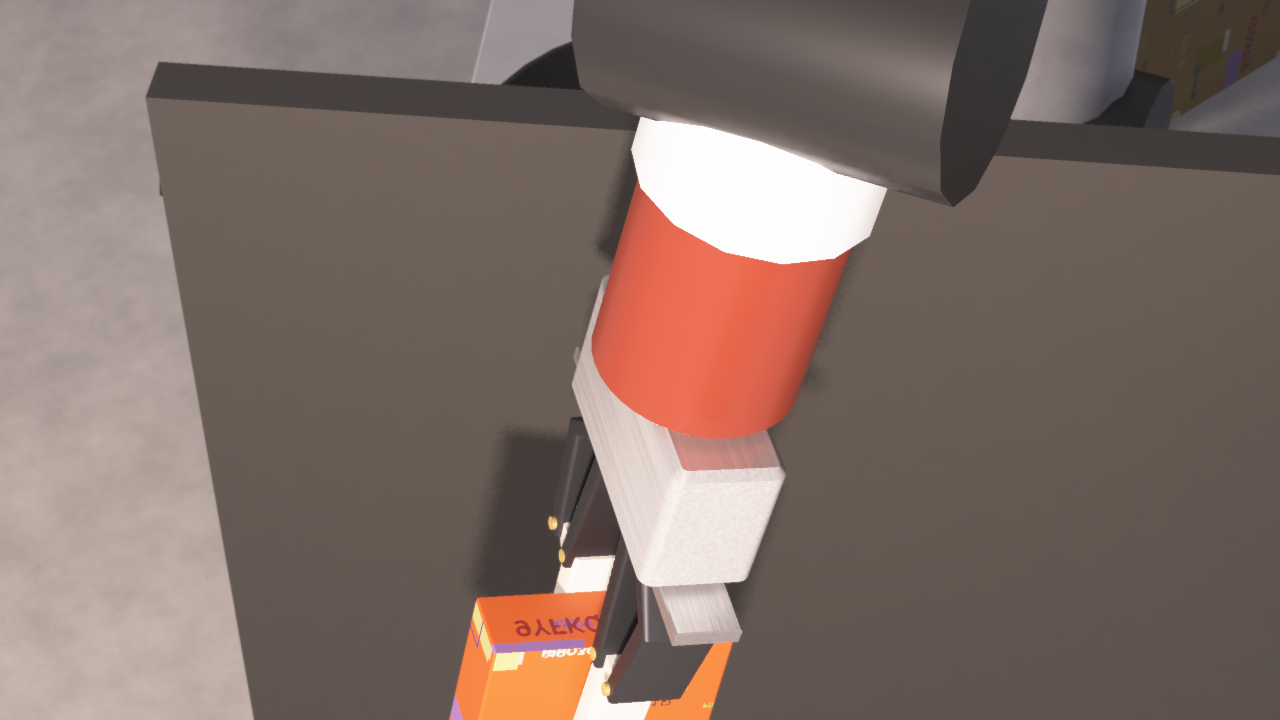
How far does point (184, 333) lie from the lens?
2.433 m

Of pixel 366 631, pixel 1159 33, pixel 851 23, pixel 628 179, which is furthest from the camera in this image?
pixel 1159 33

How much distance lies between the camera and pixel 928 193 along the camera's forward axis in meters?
0.744

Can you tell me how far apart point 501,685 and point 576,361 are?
111 millimetres

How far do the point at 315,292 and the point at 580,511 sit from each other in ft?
0.585

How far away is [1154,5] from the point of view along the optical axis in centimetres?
155.7

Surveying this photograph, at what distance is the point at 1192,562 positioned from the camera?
3.619 feet

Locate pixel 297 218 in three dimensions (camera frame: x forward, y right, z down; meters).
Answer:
(1.024, -0.126, -0.052)

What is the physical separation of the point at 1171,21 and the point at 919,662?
0.552 m

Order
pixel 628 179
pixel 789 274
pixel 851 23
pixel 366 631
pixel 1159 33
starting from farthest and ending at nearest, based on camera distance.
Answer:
pixel 1159 33 → pixel 366 631 → pixel 628 179 → pixel 789 274 → pixel 851 23

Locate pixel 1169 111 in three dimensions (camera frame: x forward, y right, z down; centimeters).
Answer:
(145.2, 27.5, -12.9)

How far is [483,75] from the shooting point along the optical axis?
168.0 centimetres

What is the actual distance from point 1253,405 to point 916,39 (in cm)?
38.0

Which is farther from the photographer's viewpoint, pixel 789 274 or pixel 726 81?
pixel 789 274

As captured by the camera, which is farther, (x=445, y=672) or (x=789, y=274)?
(x=445, y=672)

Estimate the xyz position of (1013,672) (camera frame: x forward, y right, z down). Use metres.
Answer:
(1.164, 0.156, 0.130)

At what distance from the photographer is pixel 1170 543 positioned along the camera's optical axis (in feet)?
3.598

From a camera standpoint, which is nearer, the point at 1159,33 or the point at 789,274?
the point at 789,274

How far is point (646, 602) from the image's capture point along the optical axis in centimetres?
87.4

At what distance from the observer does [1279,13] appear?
5.435 ft

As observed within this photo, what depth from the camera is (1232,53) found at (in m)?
1.647

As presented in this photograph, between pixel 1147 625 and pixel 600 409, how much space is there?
0.341 meters

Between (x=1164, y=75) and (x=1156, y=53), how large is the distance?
0.080 feet
